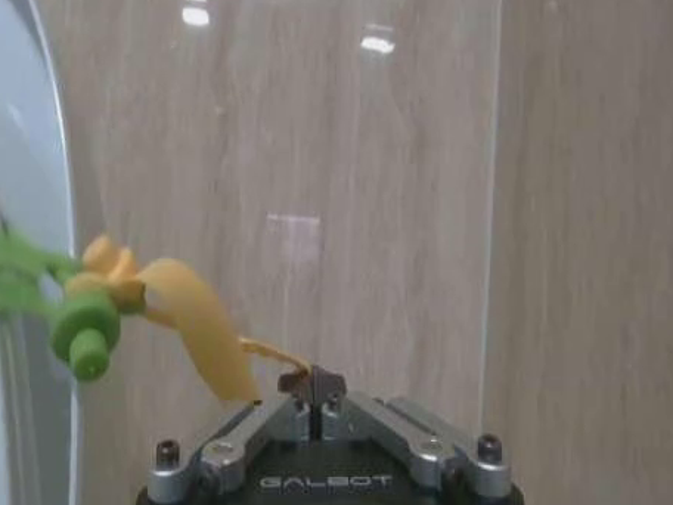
### Which one is closer up, point column 278, row 83 or point column 536, row 431?
Point column 536, row 431

### distance from camera to point column 307, row 107?
53.1 cm

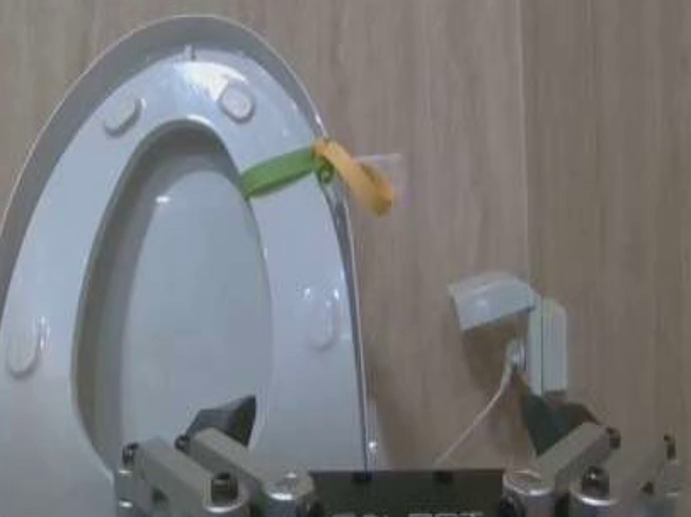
### distance from camera to point column 198, row 142?
63.7 cm

